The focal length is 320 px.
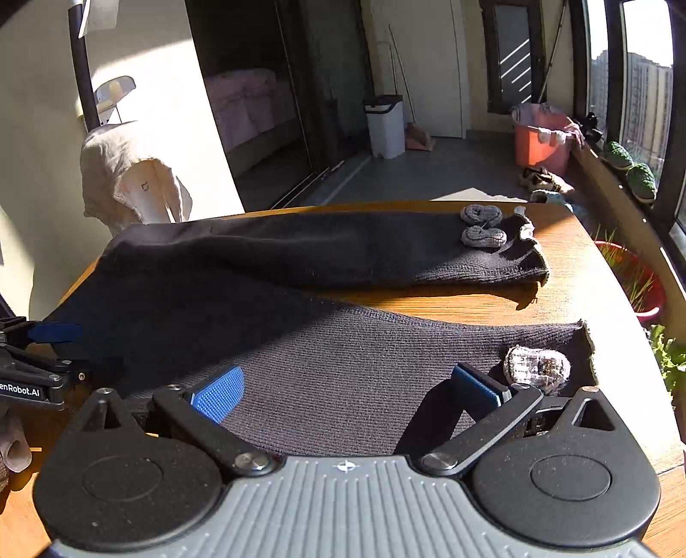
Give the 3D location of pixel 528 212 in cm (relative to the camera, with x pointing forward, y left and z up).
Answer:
(26.1, -17.1, 7.5)

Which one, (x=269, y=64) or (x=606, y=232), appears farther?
(x=269, y=64)

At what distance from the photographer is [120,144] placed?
0.352 m

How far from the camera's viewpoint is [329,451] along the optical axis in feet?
0.432

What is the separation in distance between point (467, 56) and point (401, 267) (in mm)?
2310

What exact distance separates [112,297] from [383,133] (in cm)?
186.0

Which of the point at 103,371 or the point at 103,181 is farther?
the point at 103,181

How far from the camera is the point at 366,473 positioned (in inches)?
2.10

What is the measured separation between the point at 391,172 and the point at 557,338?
5.675ft

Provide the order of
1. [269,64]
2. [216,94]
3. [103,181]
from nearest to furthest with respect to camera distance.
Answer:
[103,181] < [216,94] < [269,64]

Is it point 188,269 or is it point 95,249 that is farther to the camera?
point 95,249

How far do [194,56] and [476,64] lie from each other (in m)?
1.910

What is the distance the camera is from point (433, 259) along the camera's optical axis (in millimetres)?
216

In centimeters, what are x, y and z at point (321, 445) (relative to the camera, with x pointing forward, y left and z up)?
(13.4, 1.2, -7.0)

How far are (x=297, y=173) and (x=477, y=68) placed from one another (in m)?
1.488

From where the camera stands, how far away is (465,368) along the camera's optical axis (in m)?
0.122

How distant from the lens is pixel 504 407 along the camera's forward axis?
0.252 ft

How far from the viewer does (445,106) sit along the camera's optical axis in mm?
1937

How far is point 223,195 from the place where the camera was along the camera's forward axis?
0.905m

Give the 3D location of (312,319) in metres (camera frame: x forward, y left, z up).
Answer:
(0.193, 0.021, -0.016)

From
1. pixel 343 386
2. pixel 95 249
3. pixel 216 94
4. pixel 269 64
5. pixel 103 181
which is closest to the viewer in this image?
pixel 343 386

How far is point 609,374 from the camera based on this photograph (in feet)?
0.432

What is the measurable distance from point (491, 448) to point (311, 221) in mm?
233
